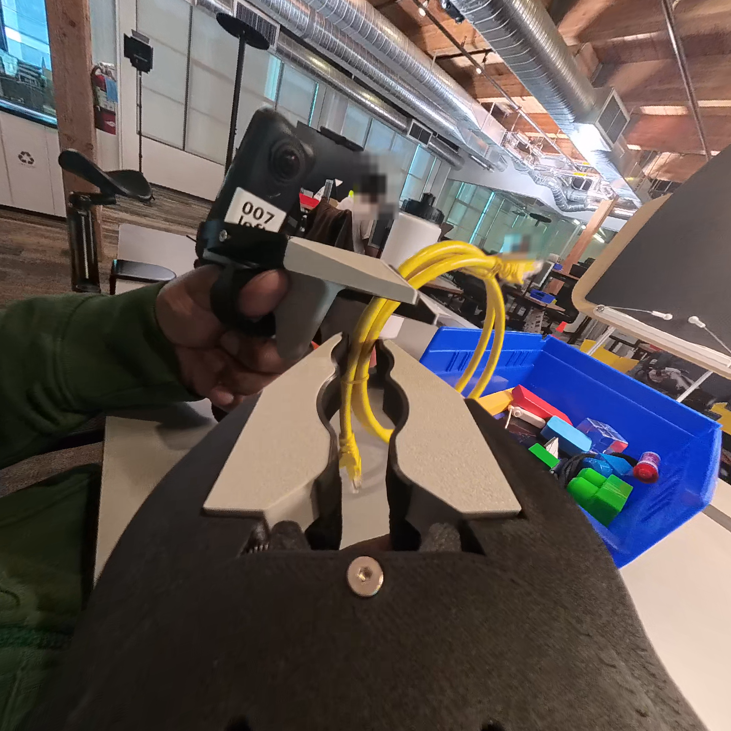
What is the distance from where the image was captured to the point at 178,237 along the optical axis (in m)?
0.605

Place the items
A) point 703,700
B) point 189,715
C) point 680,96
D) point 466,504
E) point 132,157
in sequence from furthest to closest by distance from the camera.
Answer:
point 132,157, point 680,96, point 703,700, point 466,504, point 189,715

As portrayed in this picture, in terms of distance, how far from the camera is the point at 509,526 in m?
0.062

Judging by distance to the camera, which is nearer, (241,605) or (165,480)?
(241,605)

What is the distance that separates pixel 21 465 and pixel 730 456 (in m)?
2.422

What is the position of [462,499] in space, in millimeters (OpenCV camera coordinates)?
(21, 29, 67)

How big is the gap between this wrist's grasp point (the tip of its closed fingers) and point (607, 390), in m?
0.429

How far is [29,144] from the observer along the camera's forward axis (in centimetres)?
251.8

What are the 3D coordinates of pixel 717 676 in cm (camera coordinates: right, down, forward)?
(22.6, 20.0, 19.7)

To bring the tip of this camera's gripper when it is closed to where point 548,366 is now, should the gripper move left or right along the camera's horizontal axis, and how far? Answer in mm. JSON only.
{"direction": "right", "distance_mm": 282}

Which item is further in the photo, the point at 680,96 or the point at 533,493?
the point at 680,96

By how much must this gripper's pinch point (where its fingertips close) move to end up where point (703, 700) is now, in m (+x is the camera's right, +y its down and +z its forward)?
(0.200, 0.212, 0.028)

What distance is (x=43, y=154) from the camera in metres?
2.579

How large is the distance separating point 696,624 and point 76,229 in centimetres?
76.9

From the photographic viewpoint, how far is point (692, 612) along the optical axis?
0.236 meters

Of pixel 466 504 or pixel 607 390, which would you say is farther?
pixel 607 390

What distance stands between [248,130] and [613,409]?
511mm

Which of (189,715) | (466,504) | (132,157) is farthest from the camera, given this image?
(132,157)

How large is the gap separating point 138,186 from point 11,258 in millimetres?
2444

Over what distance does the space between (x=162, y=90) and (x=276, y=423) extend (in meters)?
6.669

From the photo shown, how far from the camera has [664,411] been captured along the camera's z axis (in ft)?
1.246

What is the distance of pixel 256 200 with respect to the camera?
0.698ft

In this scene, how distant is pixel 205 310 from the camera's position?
187mm

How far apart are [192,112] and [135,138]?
108.3 cm

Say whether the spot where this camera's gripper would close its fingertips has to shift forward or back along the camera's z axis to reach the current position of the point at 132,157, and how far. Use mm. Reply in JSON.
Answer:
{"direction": "forward", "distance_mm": 4122}

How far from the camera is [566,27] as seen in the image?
302.5 cm

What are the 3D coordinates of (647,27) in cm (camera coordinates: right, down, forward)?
(234.9, -281.5, 255.2)
